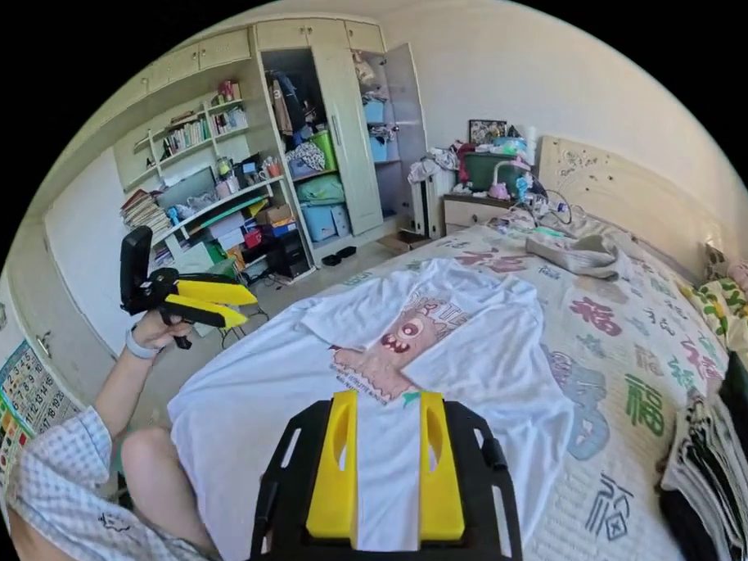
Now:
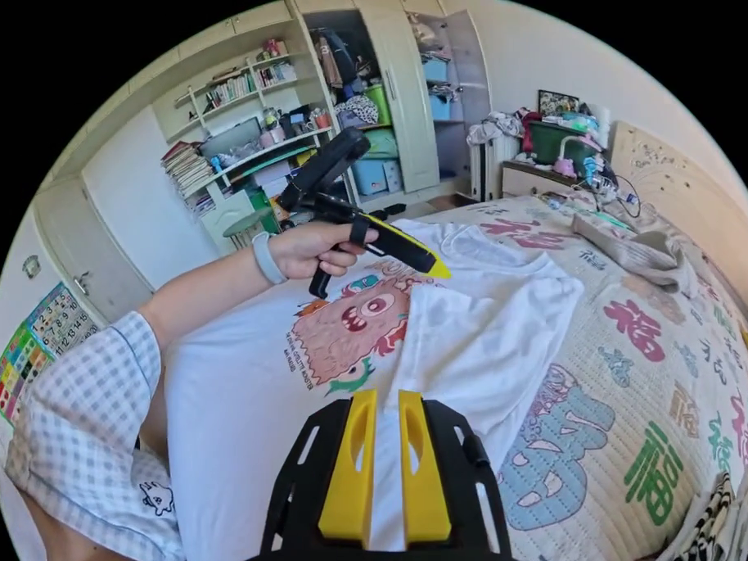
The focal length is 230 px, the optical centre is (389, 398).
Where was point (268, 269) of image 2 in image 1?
moved
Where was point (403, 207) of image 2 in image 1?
[354, 249]
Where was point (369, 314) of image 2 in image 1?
[406, 340]
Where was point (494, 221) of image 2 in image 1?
[463, 253]
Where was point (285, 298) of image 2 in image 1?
[307, 336]
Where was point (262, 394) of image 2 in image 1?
hidden
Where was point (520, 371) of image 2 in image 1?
[537, 362]
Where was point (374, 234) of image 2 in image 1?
moved
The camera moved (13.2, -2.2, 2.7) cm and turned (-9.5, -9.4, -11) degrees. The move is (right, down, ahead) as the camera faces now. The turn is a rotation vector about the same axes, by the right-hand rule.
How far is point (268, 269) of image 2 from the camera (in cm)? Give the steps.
Match in image 1: it moved, so can't triangulate
Estimated depth ≈ 23.0 cm
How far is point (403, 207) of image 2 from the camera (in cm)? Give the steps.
Match in image 1: (354, 249)
Lens distortion: too large to triangulate
Estimated depth ≈ 158.4 cm
